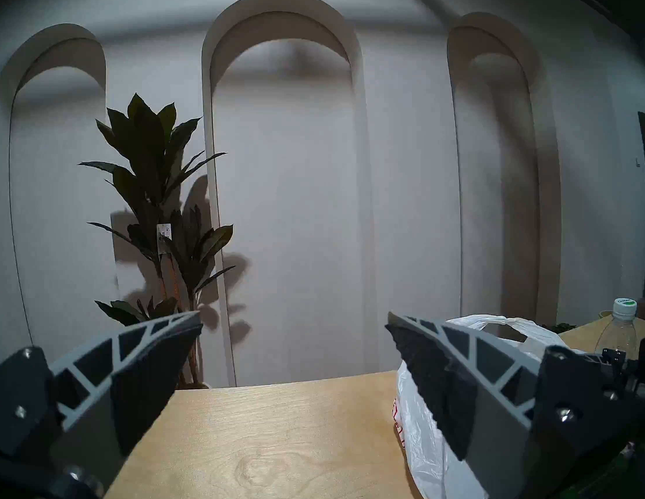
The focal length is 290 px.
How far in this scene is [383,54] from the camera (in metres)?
1.353

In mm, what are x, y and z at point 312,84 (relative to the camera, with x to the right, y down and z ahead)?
(-46, -917, 1487)

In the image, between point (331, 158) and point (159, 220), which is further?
point (331, 158)

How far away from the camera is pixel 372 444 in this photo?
0.358 m

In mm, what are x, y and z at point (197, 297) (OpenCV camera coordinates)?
(-610, 240, 1343)

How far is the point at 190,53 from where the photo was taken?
3.870 feet

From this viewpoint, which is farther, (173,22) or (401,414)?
(173,22)

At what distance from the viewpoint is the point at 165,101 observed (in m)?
1.191

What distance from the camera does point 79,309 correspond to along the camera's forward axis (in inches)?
54.94

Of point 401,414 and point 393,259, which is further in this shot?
point 393,259

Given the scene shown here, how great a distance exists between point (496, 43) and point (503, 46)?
0.059 m

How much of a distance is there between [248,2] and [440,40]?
105.3cm

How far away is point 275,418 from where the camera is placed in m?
0.413

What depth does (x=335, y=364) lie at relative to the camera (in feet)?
5.601

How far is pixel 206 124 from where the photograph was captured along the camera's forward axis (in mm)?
1283

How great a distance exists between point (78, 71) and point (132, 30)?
466 mm

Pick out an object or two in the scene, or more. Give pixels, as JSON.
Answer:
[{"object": "water bottle", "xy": [617, 332]}]

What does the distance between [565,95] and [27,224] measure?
349.6 cm
